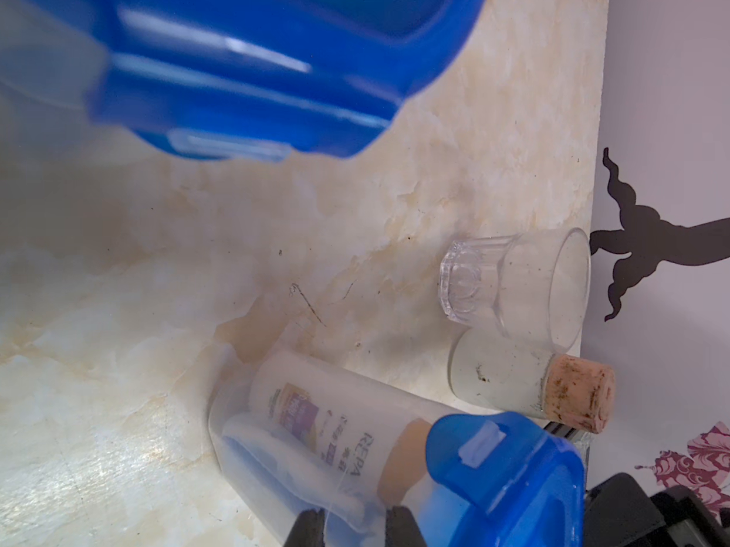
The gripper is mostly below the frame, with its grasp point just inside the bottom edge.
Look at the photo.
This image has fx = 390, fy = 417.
From the fingertips, how far forward (along the gripper axis) is the white bottle near (319, 417)?
A) 21 centimetres
B) 40 centimetres
C) 6 centimetres
D) 11 centimetres
C
Tell me if the tool tip is pointed at the white bottle near (319, 417) with no more than 5 centimetres of miss.
A) Yes
B) No
A
